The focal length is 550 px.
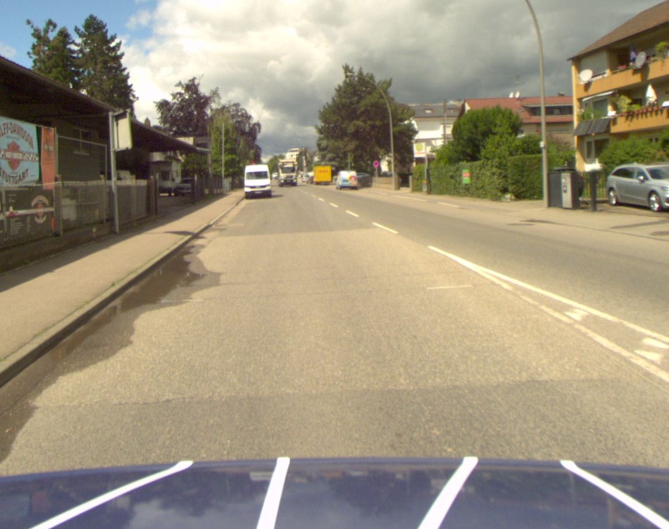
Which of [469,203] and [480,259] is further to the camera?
[469,203]

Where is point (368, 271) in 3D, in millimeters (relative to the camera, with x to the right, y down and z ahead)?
(510, 70, 9666)

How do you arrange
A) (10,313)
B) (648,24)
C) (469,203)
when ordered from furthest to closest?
(648,24) > (469,203) > (10,313)

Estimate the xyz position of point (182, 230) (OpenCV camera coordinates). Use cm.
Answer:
(-488, -109, 1710)

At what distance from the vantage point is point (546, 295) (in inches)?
300

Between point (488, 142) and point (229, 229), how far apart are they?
15.7 m

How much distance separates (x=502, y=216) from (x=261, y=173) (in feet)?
82.3

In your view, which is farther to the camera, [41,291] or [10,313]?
[41,291]

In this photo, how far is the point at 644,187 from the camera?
1835cm

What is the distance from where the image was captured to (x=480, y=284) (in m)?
8.34

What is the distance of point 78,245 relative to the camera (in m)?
11.9

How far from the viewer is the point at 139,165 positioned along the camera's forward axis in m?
37.8

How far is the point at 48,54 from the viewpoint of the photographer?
5779 centimetres

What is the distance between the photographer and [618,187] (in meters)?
20.2

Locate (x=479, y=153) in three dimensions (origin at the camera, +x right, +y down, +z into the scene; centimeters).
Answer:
(733, -581, 2891)

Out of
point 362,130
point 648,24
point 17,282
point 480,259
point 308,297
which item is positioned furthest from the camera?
point 362,130

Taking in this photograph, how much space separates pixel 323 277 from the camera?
9.21m

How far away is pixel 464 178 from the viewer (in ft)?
101

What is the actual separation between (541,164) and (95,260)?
20.9 m

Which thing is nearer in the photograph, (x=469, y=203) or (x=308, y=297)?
(x=308, y=297)

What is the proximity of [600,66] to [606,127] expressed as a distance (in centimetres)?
456

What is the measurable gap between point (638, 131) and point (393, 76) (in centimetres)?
2574

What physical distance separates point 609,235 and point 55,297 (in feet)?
42.1
